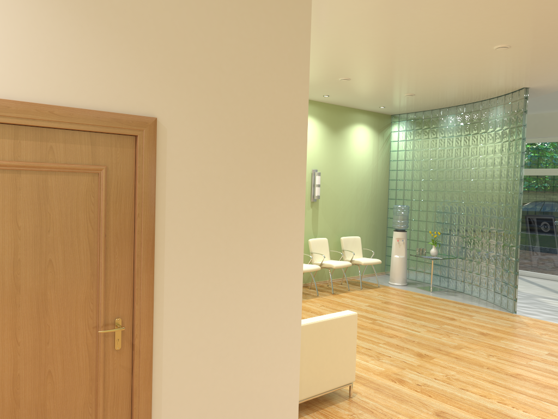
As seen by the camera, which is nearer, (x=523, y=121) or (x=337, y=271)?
(x=523, y=121)

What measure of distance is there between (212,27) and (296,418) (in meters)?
2.45

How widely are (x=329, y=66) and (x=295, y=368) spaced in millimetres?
4251

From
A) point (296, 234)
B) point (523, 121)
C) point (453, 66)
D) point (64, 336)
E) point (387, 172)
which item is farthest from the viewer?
point (387, 172)

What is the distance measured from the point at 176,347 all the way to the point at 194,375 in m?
0.21

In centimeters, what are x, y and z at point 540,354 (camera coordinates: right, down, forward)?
(295, 163, 544)

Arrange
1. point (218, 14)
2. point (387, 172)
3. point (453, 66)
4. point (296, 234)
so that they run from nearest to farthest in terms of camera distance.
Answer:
point (218, 14) → point (296, 234) → point (453, 66) → point (387, 172)

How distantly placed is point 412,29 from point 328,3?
3.49 ft

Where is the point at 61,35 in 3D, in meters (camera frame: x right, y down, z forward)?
(-0.95, -0.76, 2.11)

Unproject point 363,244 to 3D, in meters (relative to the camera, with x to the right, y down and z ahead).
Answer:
(1.71, 0.71, 9.77)

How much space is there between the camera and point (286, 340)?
3.05m

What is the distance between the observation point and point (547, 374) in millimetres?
4840

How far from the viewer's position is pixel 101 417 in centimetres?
232

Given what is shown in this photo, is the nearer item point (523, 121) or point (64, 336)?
point (64, 336)

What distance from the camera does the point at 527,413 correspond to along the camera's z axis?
396 cm

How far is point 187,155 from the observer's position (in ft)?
8.32

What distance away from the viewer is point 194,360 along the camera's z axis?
2633mm

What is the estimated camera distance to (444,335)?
603cm

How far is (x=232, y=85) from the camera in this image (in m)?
2.69

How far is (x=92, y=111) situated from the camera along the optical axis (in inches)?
86.4

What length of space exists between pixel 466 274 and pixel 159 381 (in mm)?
7186

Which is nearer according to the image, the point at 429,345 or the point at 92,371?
the point at 92,371

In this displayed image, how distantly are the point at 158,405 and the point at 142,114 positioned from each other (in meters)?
1.49
